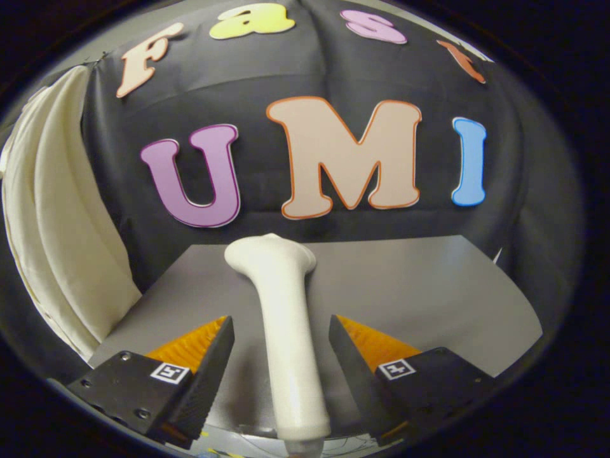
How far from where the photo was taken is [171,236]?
52.3 cm

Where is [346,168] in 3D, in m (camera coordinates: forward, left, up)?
(0.435, -0.095, 0.155)

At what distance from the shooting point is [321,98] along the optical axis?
35.2cm

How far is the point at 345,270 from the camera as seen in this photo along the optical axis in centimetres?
31.3

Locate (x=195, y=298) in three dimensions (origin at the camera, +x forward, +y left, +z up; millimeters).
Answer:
(244, 153, -112)

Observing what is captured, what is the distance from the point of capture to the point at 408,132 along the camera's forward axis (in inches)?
15.16

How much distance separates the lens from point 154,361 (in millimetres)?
55

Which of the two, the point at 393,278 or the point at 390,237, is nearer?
the point at 393,278

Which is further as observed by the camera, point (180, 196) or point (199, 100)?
point (180, 196)

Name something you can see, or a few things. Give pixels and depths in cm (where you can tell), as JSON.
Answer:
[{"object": "cloth", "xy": [58, 242]}, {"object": "steamer", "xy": [283, 317]}, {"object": "table", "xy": [433, 287], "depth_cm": 25.2}]

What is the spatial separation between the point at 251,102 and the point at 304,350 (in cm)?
49.0

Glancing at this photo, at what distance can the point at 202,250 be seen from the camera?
0.371 meters

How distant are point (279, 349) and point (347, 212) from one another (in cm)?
41.0

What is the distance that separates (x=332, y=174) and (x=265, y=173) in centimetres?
14.9

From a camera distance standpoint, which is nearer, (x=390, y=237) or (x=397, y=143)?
(x=397, y=143)

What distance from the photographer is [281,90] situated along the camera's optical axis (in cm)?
34.0

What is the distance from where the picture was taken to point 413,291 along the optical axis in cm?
25.0

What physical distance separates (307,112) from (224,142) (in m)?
0.195
